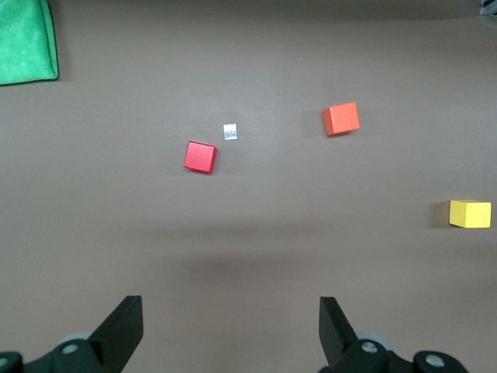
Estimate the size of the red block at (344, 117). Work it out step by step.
Physical size: about 6.2 cm
Edges: (324, 121), (357, 115)
Size in the image = sqrt((357 - 324)^2 + (121 - 115)^2) = 34 px
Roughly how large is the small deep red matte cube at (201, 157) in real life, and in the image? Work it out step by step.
Physical size: about 5.3 cm
Edges: (185, 154), (214, 160)
Size in the image = sqrt((214 - 185)^2 + (160 - 154)^2) = 30 px
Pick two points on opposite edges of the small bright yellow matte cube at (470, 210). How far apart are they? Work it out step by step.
Physical size: about 5.3 cm
Edges: (470, 200), (470, 227)
Size in the image = 227 - 200 = 27 px
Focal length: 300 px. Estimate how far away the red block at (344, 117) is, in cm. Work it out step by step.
Depth = focal length * physical size / size in the image = 300 * 6.2 / 34 = 54.7 cm
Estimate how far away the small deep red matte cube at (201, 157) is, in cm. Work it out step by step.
Depth = focal length * physical size / size in the image = 300 * 5.3 / 30 = 53.0 cm
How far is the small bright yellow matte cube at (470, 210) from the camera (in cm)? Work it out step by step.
Depth = focal length * physical size / size in the image = 300 * 5.3 / 27 = 58.9 cm
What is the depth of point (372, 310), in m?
0.634
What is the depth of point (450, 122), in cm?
60.7
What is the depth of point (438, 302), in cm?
64.0
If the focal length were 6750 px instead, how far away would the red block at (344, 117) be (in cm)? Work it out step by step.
Depth = focal length * physical size / size in the image = 6750 * 6.2 / 34 = 1230.9 cm
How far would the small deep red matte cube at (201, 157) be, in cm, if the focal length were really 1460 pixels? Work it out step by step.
Depth = focal length * physical size / size in the image = 1460 * 5.3 / 30 = 257.9 cm
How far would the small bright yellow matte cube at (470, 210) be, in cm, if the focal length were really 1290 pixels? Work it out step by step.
Depth = focal length * physical size / size in the image = 1290 * 5.3 / 27 = 253.2 cm
